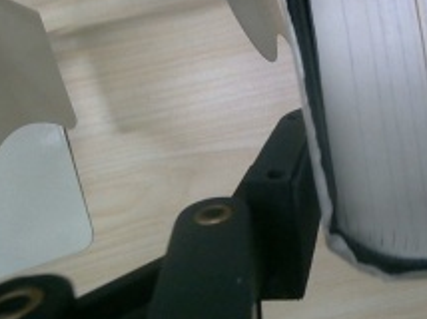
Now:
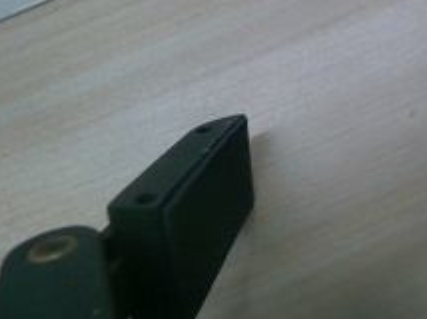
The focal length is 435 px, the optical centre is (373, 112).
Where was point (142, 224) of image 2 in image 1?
on the gripper
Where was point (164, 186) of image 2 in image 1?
on the gripper
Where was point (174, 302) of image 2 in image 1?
on the gripper
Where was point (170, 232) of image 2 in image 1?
on the gripper
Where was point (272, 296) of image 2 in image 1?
out of view
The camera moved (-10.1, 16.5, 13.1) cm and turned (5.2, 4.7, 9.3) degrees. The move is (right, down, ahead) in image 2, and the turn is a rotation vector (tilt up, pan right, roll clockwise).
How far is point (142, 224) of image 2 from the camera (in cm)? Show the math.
Match in image 1: it moves with the camera, so can't triangulate
Depth by eye: about 6.0 cm
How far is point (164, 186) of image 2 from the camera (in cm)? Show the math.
Match in image 1: it moves with the camera, so can't triangulate
Depth by eye: about 6.4 cm
